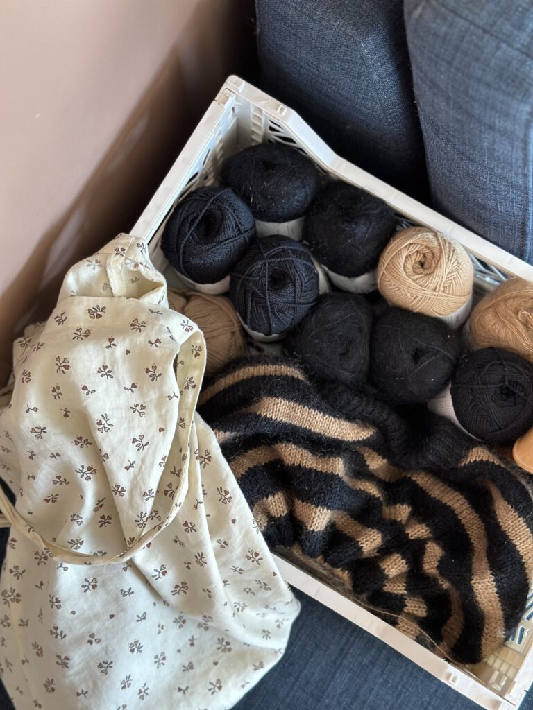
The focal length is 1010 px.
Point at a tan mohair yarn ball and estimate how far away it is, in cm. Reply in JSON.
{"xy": [425, 272], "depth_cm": 78.4}
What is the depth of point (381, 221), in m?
0.793
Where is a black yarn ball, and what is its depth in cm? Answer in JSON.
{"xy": [273, 285], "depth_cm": 79.5}
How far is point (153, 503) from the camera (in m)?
0.753
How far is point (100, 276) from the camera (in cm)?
75.5
